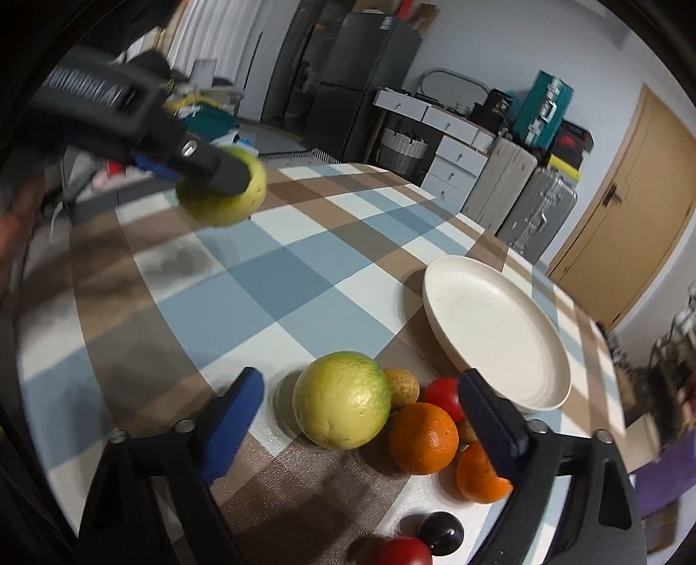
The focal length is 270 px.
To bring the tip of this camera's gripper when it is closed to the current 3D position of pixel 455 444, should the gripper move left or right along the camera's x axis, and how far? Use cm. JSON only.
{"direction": "right", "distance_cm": 5.0}

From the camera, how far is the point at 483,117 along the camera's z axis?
1360mm

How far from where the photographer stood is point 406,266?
28.9 centimetres

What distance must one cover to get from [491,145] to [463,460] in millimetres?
1921

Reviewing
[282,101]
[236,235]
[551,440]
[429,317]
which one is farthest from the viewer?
[282,101]

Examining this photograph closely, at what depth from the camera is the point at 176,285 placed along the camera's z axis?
0.544ft

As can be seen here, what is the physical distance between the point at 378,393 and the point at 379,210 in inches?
12.53

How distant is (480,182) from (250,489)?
191.8 centimetres

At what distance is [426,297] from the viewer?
212 mm

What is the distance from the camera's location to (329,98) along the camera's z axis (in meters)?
1.794

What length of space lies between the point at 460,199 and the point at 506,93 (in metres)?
1.004

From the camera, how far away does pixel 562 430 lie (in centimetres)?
18.8

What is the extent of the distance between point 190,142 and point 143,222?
194 mm

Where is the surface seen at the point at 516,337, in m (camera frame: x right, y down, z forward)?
(0.174, 0.040, 0.262)

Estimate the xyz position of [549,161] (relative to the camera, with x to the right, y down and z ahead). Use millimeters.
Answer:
(1271, -944, 1278)

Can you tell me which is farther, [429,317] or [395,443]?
[429,317]

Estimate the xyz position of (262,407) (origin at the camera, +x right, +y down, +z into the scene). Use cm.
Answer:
(-5.5, 5.9, 13.4)

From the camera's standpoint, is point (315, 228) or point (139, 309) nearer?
point (139, 309)

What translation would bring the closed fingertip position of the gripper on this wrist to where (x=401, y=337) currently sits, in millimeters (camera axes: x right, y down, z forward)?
(31, -8, 80)

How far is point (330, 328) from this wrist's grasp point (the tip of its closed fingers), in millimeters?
68

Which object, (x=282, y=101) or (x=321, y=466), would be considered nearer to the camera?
(x=321, y=466)

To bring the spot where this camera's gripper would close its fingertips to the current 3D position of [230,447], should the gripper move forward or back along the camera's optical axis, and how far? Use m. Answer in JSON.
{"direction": "back", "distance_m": 0.059}

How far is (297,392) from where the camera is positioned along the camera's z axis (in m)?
0.118

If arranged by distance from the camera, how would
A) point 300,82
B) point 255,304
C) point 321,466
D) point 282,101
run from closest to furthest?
point 321,466 → point 255,304 → point 300,82 → point 282,101

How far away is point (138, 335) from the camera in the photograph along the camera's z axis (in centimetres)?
12.7

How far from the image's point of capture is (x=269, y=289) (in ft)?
0.647

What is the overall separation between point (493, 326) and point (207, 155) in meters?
0.285
